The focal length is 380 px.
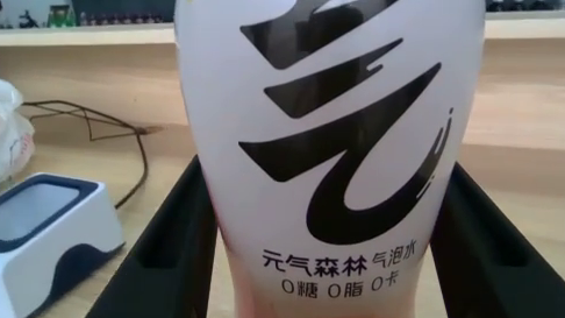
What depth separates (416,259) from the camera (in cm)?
9.3

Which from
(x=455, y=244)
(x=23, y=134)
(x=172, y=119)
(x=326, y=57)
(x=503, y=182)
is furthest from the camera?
(x=172, y=119)

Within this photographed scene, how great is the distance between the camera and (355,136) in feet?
0.23

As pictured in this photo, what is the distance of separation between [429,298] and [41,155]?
577 millimetres

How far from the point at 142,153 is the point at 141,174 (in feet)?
0.21

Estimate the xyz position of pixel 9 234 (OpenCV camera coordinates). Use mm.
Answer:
(-198, 55, 280)

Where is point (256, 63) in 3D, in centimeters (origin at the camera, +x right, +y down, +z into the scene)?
(-0.4, -1.7, 6.7)

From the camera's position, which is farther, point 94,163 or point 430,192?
point 94,163

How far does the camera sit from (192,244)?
84 mm

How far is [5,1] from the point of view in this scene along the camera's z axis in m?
3.20

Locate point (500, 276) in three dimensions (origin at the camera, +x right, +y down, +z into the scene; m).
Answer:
(0.043, 0.023, 0.074)

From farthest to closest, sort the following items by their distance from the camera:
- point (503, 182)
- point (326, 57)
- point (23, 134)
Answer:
point (23, 134) > point (503, 182) > point (326, 57)

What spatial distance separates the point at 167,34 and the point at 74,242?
314 millimetres

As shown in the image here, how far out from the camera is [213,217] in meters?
0.10

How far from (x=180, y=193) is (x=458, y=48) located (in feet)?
0.23

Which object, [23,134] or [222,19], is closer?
[222,19]

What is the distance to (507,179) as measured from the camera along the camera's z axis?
0.41m

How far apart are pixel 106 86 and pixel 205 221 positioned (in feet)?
2.25

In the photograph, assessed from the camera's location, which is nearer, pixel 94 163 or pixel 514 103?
pixel 514 103

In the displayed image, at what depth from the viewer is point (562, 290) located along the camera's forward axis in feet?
0.23

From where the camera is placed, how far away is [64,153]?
58.6 cm

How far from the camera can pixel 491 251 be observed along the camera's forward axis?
83 millimetres
